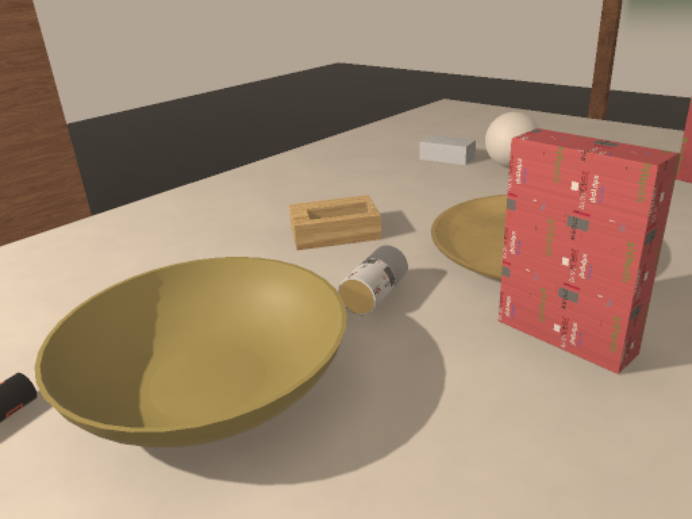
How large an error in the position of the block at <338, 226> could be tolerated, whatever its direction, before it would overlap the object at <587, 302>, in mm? 167
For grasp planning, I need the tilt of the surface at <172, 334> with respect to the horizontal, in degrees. 29
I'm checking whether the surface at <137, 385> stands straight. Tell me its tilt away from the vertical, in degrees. 85
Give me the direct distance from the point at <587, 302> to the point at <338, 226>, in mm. 255
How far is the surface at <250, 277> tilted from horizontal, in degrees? 59
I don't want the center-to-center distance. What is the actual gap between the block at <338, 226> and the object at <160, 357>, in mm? 108
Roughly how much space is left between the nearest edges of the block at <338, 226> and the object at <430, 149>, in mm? 200
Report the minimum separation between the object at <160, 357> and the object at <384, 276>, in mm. 32
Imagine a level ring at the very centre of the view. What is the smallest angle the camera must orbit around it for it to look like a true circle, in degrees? 63
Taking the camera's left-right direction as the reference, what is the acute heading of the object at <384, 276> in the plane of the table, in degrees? 61
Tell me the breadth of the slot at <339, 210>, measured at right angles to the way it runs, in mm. 28
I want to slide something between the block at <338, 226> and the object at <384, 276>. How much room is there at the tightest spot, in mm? 71
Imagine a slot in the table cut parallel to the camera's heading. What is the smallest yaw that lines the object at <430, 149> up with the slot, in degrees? 56
